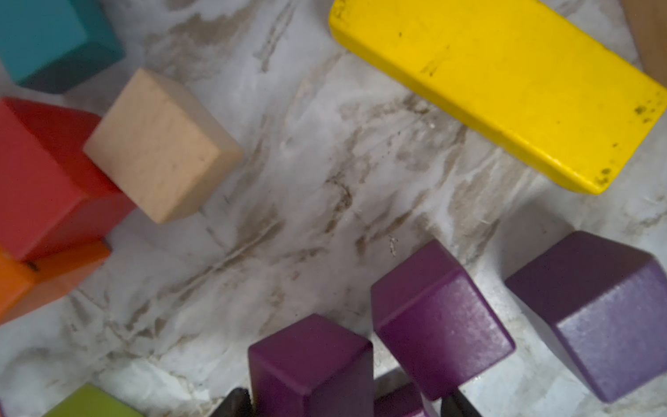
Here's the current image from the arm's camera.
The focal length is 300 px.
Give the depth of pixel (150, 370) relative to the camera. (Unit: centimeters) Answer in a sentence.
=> From the lens, pixel (150, 370) is about 11.9cm away.
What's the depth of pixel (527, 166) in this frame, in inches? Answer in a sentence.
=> Relative to the camera, pixel (527, 166) sits at a depth of 3.8in.
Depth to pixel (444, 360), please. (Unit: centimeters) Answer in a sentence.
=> The camera is separated from pixel (444, 360) by 7.8cm.
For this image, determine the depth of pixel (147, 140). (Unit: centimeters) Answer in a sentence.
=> From the lens, pixel (147, 140) is about 8.8cm away.
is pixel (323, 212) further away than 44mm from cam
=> Yes
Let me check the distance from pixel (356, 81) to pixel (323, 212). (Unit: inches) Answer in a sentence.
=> A straight line from pixel (356, 81) to pixel (323, 212) would be 1.6in long.
